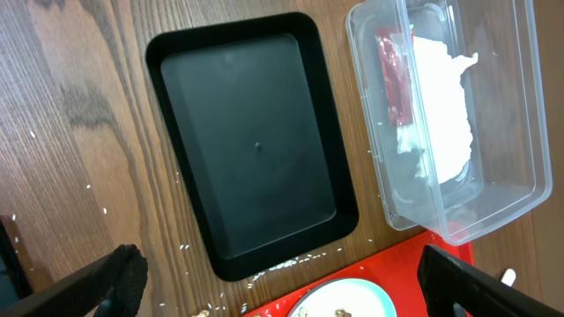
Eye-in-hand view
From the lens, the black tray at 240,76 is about 0.339 meters away.
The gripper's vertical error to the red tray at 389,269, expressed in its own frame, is 0.263 meters down.
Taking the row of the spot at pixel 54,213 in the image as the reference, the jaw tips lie below it.
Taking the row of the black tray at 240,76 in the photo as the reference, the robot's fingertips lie below it.
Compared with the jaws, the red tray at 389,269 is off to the right.
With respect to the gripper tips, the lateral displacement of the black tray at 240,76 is 0.050 meters left.
